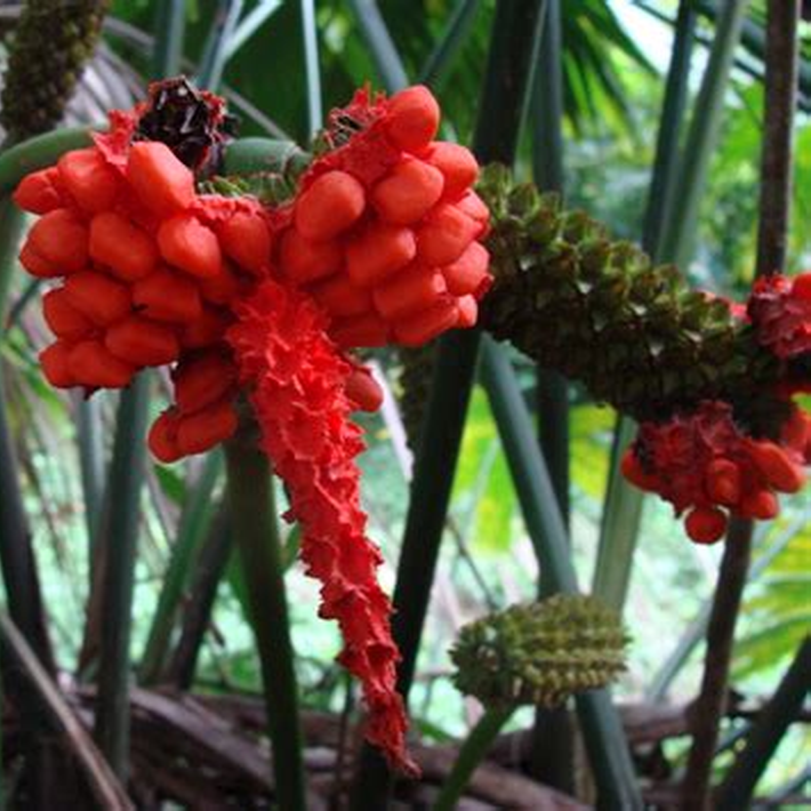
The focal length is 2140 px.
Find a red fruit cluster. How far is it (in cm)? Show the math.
Pixel: (268, 314)
Opposite edges: (158, 94), (412, 766)
Size in pixels = √((412 - 158)² + (766 - 94)²) = 718 px
Actual size ≈ 19.5 cm
Distance from the camera = focal length · actual size / size in pixels = 2140 · 19.5 / 718 = 58.1 cm
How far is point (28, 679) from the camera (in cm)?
95.6
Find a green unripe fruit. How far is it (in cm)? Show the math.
Pixel: (540, 652)
Opposite edges: (458, 670), (624, 633)
Size in pixels = √((624 - 458)² + (670 - 633)²) = 170 px
Actual size ≈ 6.5 cm
Distance from the camera = focal length · actual size / size in pixels = 2140 · 6.5 / 170 = 81.8 cm
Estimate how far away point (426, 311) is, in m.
0.590
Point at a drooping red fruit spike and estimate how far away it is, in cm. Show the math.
Pixel: (323, 485)
Opposite edges: (268, 279), (410, 773)
Size in pixels = √((410 - 268)² + (773 - 279)²) = 514 px
Actual size ≈ 13.3 cm
Distance from the camera = focal length · actual size / size in pixels = 2140 · 13.3 / 514 = 55.4 cm
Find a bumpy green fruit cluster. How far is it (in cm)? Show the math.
Pixel: (617, 316)
Opposite edges: (478, 190), (782, 421)
Size in pixels = √((782 - 478)² + (421 - 190)²) = 382 px
Actual size ≈ 13.1 cm
Distance from the camera = focal length · actual size / size in pixels = 2140 · 13.1 / 382 = 73.4 cm
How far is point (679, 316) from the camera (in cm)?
73.4
